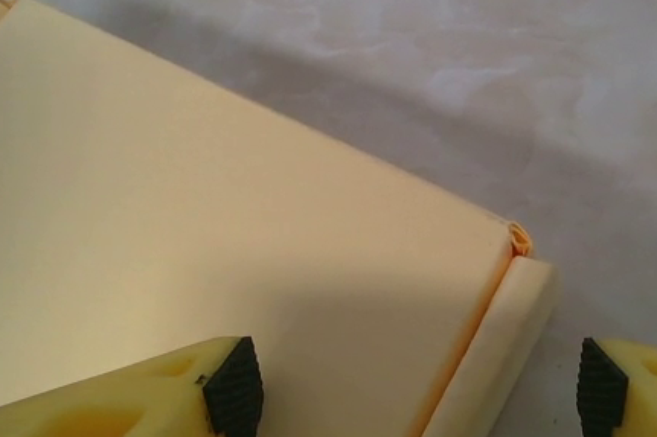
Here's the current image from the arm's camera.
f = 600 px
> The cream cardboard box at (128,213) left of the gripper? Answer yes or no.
yes
